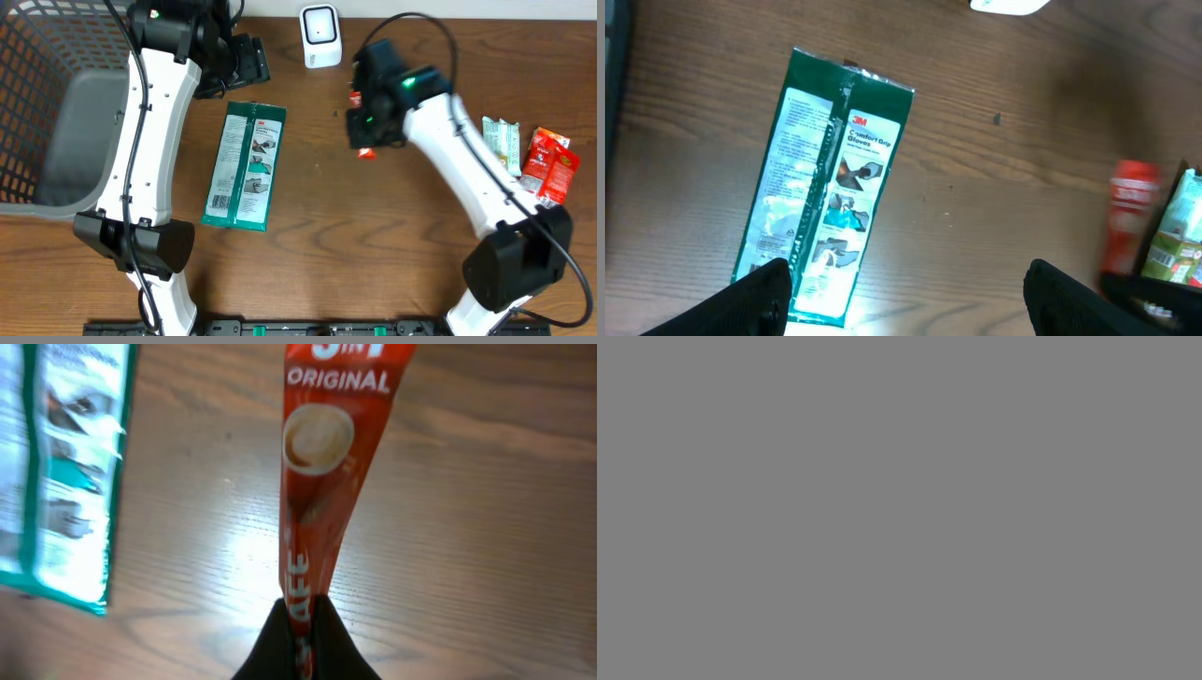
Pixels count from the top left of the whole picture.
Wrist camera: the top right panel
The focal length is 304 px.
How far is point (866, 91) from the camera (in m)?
0.34
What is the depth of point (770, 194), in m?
0.33
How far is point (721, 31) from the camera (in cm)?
30.1
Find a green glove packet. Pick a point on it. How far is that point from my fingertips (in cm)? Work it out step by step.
Where the fingertips would meet: at (902, 275), depth ≈ 9.5 cm
Green glove packet: at (829, 187), depth ≈ 33.7 cm
Forward = object depth - fingertip depth = 33.7 - 9.5 = 24.2 cm
Right of the fingertips ≈ -8.4 cm
Down from the fingertips ≈ -1.3 cm
Total distance = √(forward² + right² + down²) = √(24.2² + (-8.4)² + (-1.3)²) = 25.6 cm
